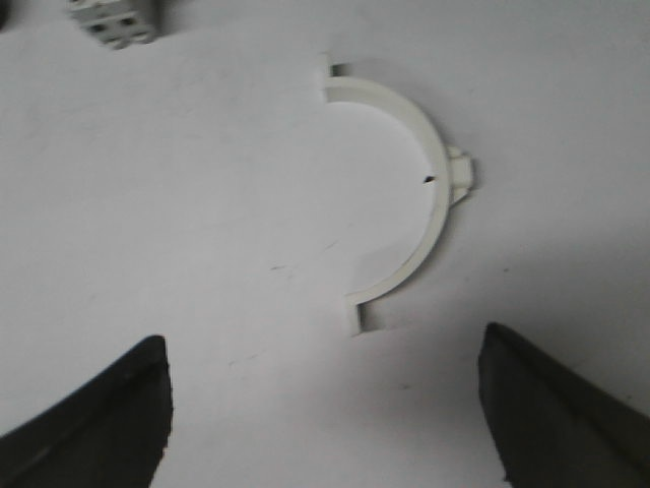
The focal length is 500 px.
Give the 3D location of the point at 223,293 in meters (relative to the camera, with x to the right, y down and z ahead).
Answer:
(-0.056, 0.035, 0.285)

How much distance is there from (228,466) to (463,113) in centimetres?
23.4

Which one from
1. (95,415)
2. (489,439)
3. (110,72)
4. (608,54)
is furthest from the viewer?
(110,72)

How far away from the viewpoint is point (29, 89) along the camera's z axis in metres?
0.314

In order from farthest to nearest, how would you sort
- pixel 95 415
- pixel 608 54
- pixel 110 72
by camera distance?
1. pixel 110 72
2. pixel 608 54
3. pixel 95 415

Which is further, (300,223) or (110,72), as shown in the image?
(110,72)

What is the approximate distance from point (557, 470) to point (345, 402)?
0.642ft

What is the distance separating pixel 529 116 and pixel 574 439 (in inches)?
9.35

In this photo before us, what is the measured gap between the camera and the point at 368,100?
284 millimetres

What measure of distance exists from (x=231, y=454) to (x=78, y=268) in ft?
0.453

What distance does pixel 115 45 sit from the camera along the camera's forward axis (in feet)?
1.003

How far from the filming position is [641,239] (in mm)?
266

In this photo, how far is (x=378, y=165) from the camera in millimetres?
286

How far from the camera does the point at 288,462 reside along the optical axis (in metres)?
0.269

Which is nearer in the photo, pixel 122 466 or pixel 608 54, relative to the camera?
pixel 122 466

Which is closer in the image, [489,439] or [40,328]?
[489,439]

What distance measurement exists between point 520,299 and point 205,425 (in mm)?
184

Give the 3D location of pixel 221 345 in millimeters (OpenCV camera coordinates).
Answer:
(-56, 63, 281)

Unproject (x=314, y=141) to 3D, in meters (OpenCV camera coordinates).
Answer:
(-0.004, -0.053, 0.291)

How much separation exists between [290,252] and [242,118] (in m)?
0.086

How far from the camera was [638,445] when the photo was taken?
0.068 metres

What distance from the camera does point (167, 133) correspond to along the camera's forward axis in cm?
30.1

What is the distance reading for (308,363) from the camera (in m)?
0.275
